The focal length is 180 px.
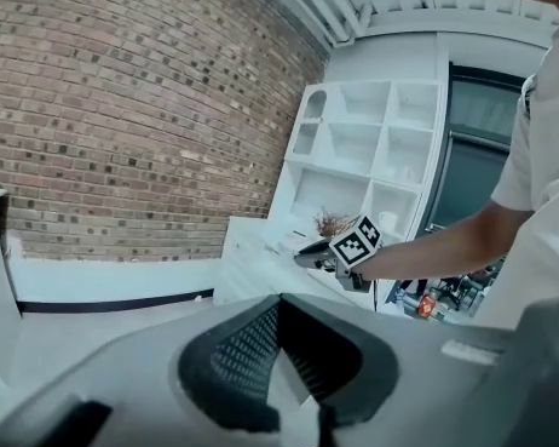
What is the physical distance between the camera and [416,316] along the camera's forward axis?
1.22m

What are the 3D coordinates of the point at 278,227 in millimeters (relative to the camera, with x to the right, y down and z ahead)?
(-4, 28, 1377)

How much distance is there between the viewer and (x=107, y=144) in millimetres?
660

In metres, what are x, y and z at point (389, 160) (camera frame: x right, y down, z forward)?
(0.724, -0.403, 1.059)

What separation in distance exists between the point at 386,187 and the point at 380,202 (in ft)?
0.56

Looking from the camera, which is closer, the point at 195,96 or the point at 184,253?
the point at 195,96

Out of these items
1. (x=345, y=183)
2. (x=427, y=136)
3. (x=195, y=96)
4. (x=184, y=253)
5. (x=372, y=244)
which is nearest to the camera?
(x=372, y=244)

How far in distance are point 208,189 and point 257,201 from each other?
458mm

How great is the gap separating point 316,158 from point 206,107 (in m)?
0.80

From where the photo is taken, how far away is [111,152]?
2.271ft

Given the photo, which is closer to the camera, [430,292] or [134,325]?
[134,325]

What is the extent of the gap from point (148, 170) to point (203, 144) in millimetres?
376

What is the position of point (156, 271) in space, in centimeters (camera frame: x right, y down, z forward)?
(-83.6, 34.6, 109.5)

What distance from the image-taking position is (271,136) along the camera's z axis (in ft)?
4.51

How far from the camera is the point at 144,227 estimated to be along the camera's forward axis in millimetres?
966

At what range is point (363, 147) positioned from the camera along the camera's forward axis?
47.86 inches

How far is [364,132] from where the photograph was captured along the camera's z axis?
42.74 inches

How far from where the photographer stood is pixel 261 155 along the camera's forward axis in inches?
54.47

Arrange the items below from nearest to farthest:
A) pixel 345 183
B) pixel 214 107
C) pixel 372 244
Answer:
pixel 372 244, pixel 214 107, pixel 345 183

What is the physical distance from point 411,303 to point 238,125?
6.511ft

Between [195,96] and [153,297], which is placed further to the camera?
[153,297]

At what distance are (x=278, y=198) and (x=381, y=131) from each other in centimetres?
89.5

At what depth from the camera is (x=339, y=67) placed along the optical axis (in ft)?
4.59
